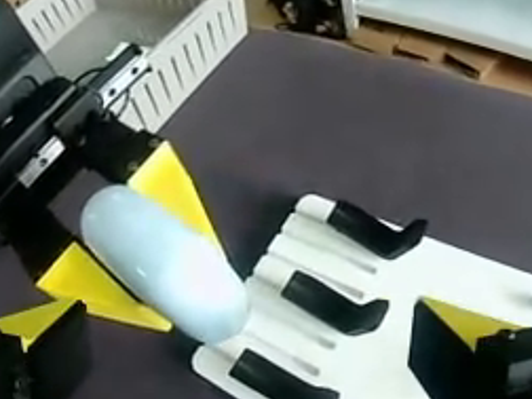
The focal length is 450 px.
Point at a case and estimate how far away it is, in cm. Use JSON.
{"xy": [163, 262], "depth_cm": 11.1}
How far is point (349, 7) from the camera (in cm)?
161.6
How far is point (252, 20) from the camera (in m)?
2.001
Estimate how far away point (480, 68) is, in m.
1.413
